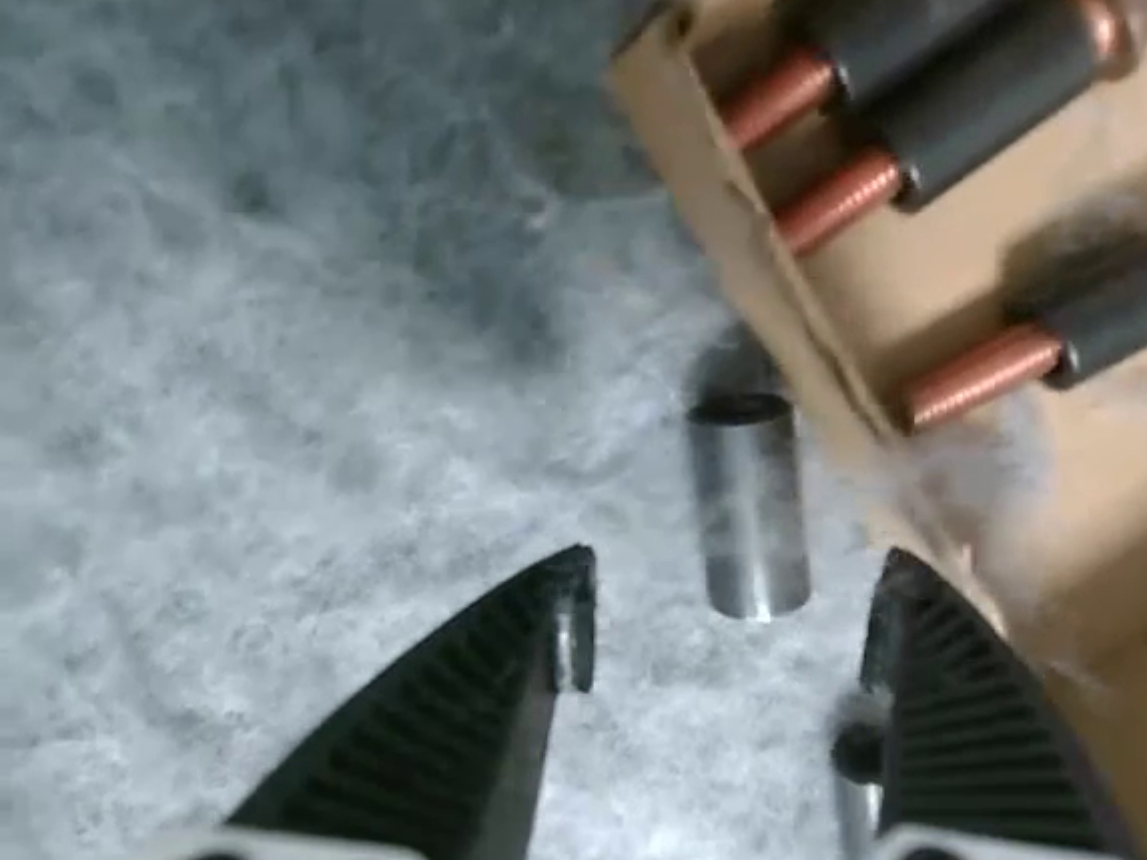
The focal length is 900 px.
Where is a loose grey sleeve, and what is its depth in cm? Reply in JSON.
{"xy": [746, 506], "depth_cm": 15.2}
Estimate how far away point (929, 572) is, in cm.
11.9
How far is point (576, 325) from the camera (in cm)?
14.7
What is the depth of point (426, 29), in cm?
13.3
